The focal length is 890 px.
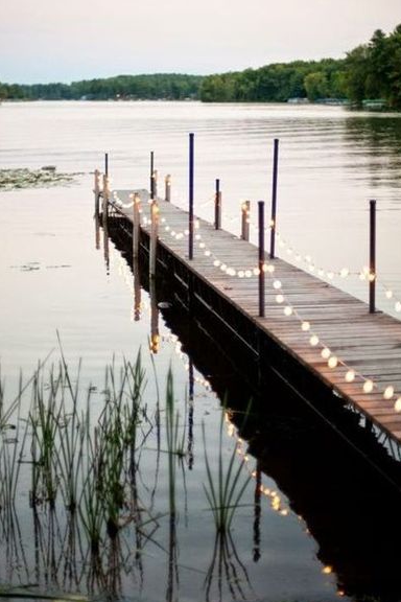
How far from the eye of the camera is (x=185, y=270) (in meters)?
15.7

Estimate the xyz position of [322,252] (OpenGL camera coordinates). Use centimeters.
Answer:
(273, 109, -2012)

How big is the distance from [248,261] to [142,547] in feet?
26.4

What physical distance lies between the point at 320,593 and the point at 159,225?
1349cm

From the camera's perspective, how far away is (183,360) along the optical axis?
11.6 metres

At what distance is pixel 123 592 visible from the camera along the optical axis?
561cm

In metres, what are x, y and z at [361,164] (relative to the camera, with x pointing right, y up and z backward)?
(7.39, 6.24, -41.10)

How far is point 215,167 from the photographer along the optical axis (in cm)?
4373

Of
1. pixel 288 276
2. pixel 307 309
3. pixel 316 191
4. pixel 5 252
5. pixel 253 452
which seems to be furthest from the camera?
pixel 316 191

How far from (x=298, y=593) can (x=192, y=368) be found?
5.68m

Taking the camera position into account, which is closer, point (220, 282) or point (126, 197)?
point (220, 282)

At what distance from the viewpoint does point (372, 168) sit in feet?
128

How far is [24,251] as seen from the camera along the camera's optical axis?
2035cm

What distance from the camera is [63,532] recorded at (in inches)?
253

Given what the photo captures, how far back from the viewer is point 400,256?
19029 mm

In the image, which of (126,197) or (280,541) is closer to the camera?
(280,541)

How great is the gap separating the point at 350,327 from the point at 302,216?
16734mm

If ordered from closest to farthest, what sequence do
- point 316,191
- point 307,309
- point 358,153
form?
1. point 307,309
2. point 316,191
3. point 358,153

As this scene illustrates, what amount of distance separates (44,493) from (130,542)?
0.96 meters

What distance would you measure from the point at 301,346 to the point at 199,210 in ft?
62.8

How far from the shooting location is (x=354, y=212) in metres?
26.5

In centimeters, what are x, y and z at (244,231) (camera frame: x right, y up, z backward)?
(81, 126, -1627)

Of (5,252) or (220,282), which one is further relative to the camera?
(5,252)
